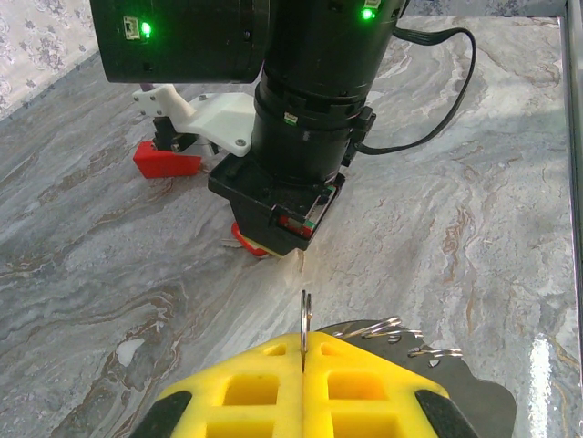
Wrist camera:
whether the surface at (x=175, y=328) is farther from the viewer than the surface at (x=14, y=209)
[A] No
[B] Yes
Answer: A
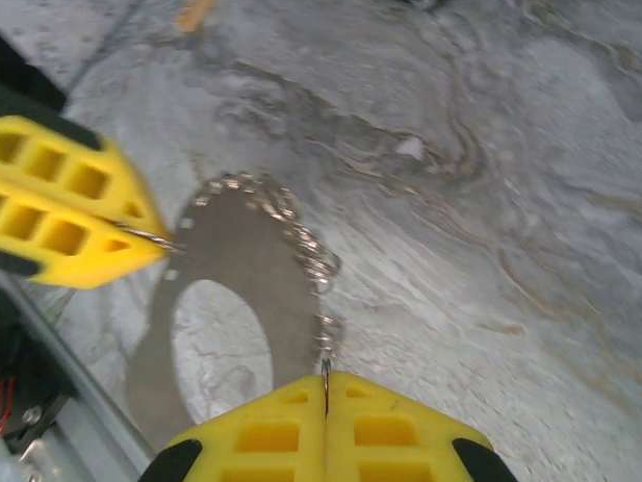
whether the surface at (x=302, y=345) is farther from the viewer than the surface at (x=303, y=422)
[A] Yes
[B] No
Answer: A
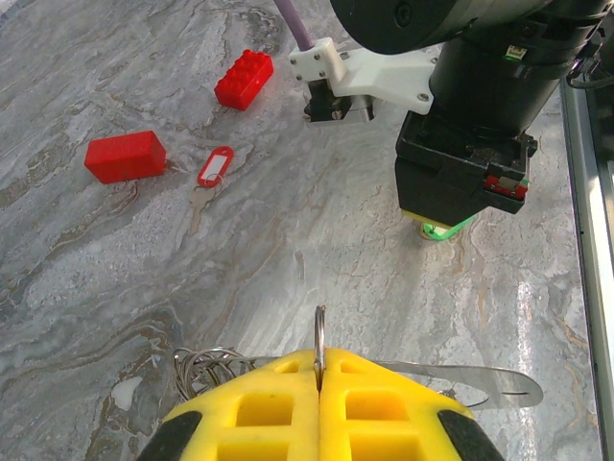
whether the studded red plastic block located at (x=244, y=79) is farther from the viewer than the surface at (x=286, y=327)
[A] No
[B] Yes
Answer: B
